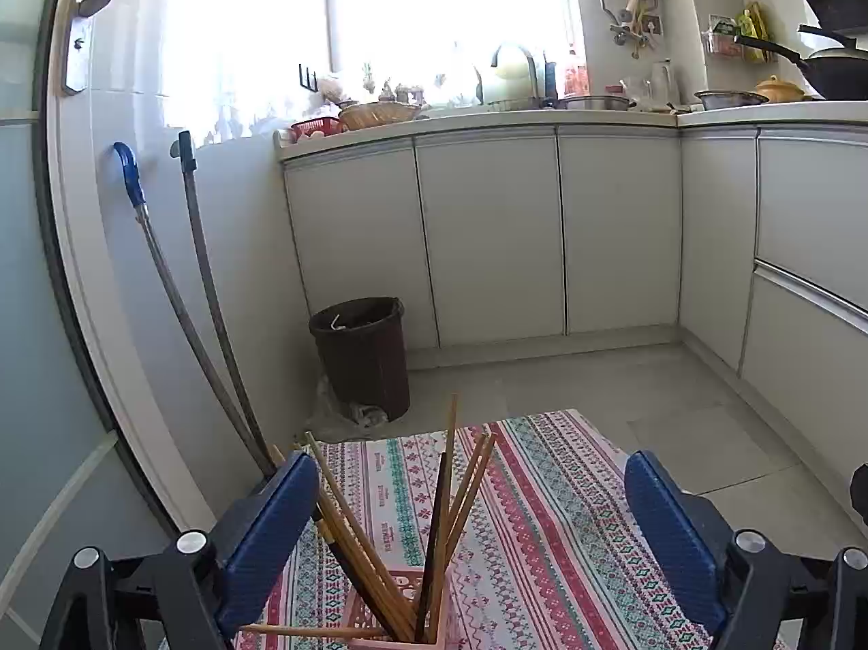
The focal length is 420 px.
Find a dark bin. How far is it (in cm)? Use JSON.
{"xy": [364, 356], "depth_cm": 102.7}
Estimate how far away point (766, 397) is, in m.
0.856
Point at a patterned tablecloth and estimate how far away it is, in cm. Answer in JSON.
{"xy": [541, 594], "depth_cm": 35.5}
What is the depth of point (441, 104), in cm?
154.7
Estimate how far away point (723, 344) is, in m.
1.053
